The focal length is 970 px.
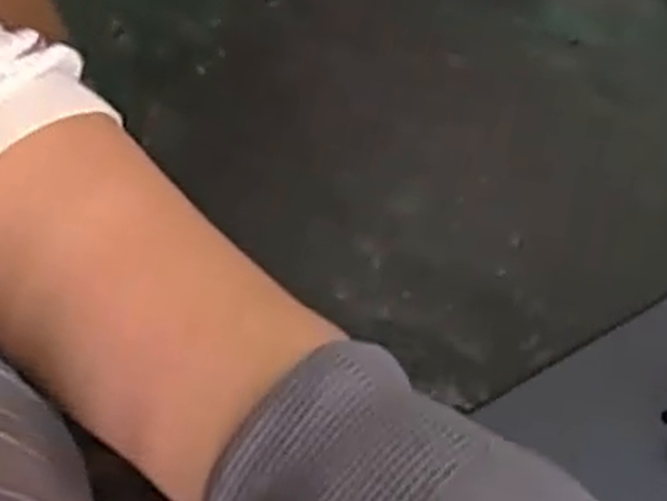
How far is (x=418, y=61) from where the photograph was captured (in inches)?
17.17

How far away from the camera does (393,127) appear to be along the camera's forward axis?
1.363 feet

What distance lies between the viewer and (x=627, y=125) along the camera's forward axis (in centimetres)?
39.8

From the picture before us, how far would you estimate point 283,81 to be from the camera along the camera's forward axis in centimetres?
43.7

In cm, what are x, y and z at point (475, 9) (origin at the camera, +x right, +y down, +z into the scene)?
(6.8, -11.4, 44.5)

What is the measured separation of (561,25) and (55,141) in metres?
0.238

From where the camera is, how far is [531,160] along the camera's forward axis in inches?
15.63

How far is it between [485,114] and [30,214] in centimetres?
20.5

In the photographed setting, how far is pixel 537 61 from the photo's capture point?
425 millimetres

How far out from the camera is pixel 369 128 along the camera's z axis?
1.363 feet

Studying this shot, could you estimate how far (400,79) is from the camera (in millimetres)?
431

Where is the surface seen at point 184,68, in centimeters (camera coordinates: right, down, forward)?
(-6.8, -8.6, 45.2)

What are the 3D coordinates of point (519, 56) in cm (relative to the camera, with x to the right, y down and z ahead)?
(8.5, -8.8, 42.7)

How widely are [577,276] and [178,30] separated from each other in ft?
0.727

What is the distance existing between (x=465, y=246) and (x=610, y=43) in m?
0.125

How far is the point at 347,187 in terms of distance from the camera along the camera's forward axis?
399 millimetres
